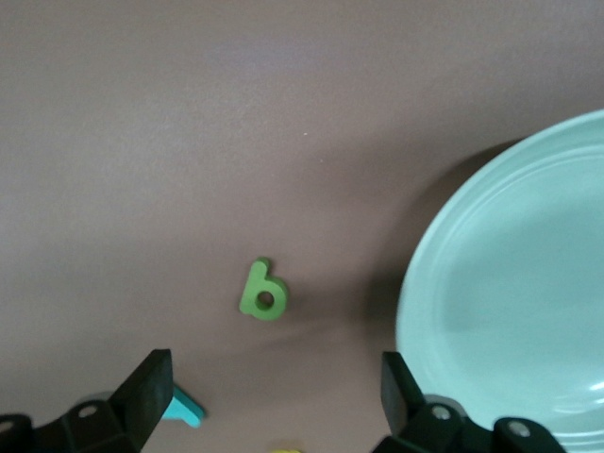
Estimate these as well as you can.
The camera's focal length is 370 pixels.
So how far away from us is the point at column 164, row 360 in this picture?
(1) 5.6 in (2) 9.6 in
(1) 5.6 in
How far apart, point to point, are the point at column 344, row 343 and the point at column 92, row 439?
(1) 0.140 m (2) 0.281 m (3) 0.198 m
(1) 0.140 m
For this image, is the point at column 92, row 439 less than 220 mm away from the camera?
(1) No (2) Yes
(2) Yes
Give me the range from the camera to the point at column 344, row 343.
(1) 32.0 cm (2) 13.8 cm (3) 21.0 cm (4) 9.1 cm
(3) 21.0 cm
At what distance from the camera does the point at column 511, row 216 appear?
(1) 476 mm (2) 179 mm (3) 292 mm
(2) 179 mm
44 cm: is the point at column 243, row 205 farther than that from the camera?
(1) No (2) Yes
(1) No
